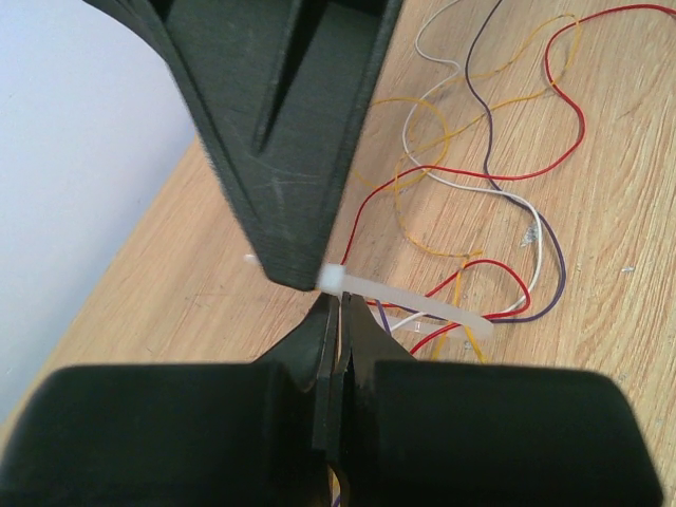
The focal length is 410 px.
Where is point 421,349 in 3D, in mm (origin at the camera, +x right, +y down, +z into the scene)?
(49, 55, 243)

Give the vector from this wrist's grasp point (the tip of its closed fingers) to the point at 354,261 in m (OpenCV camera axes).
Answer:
(0.018, -0.013, 0.162)

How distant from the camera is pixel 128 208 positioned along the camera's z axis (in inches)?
24.40

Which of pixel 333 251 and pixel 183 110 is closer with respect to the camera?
pixel 333 251

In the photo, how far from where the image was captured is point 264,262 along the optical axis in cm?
10.5

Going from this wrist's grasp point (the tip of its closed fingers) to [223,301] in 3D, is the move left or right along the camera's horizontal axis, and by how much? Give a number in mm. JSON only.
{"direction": "left", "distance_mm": 98}

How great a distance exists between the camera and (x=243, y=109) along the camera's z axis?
10.4cm

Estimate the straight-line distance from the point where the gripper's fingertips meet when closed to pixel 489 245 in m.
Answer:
0.147

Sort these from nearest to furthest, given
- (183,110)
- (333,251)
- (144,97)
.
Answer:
(333,251), (144,97), (183,110)

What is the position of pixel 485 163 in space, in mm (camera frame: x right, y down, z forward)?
(104, -64, 290)

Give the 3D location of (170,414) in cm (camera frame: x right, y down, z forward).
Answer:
(-1.3, 1.2, 3.2)

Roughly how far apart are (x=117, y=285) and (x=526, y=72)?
1.632 ft

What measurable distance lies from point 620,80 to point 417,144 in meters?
0.142

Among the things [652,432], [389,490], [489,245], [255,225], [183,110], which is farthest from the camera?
[183,110]

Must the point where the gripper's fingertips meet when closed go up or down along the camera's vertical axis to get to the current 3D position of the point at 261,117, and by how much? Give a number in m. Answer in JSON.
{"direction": "up", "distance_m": 0.052}

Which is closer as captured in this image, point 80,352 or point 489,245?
point 489,245

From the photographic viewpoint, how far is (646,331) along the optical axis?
0.186 meters

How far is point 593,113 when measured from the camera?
26.3 cm

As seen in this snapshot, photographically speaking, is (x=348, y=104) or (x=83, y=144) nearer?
(x=348, y=104)

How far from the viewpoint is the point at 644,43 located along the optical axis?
0.884ft

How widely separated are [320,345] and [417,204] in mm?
232

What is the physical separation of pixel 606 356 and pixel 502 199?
11.6 centimetres

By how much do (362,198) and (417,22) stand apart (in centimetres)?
23.8

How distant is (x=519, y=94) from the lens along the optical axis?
30.8cm

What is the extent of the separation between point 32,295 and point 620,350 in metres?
0.635

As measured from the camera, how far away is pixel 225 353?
33.8 cm

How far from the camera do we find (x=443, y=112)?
346mm
